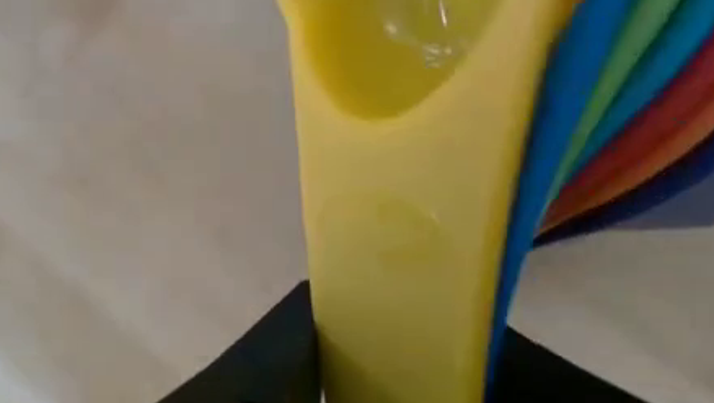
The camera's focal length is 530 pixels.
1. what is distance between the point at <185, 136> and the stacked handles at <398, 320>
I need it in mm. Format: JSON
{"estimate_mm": 107}
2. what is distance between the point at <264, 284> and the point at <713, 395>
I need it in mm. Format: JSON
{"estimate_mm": 121}
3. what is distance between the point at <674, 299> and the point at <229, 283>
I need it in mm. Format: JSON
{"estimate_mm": 120}
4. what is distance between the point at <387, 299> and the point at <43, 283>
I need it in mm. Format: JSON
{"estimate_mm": 155}
